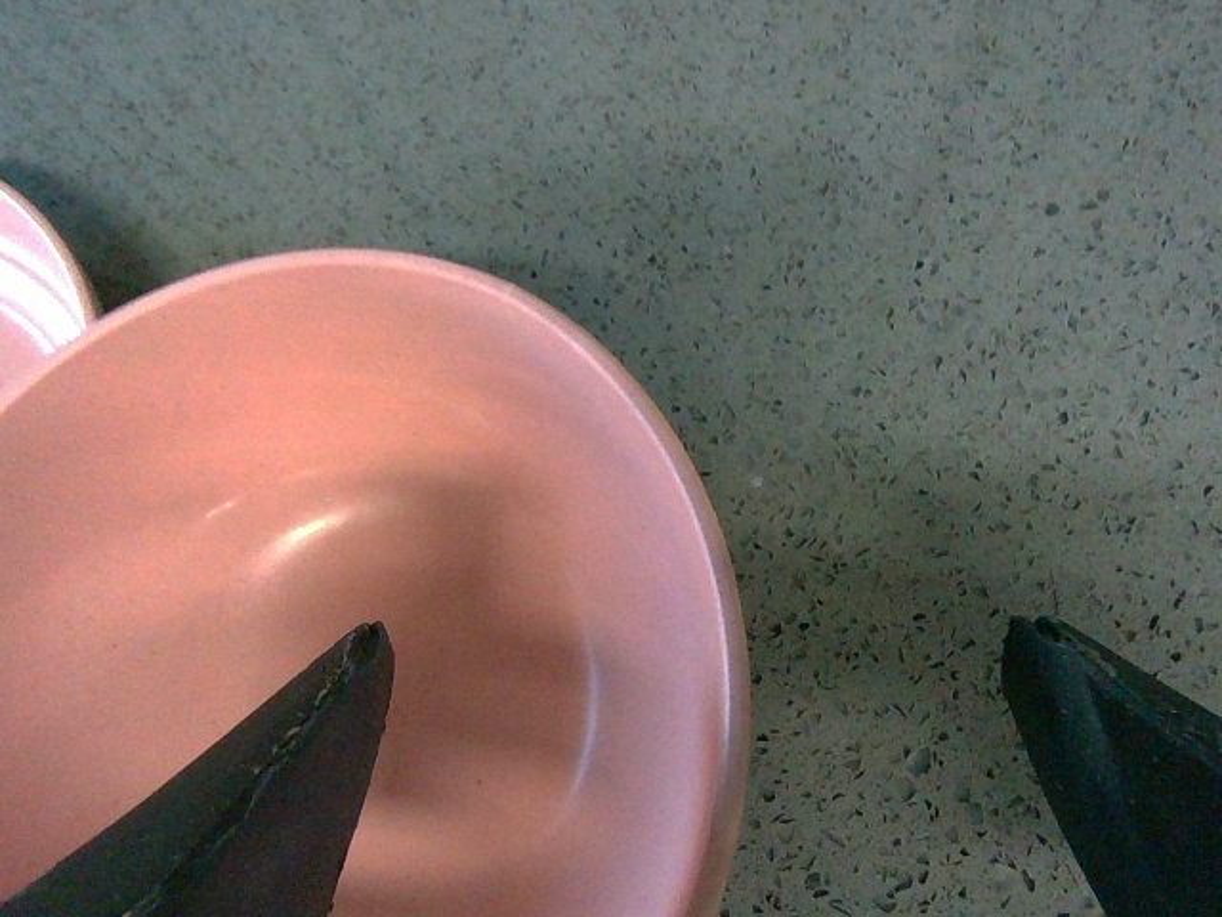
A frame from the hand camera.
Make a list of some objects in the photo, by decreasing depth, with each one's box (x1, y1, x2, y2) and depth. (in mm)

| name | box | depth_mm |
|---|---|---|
| pink bowl | [0, 181, 97, 397] | 179 |
| pink bowl | [0, 250, 748, 917] | 159 |

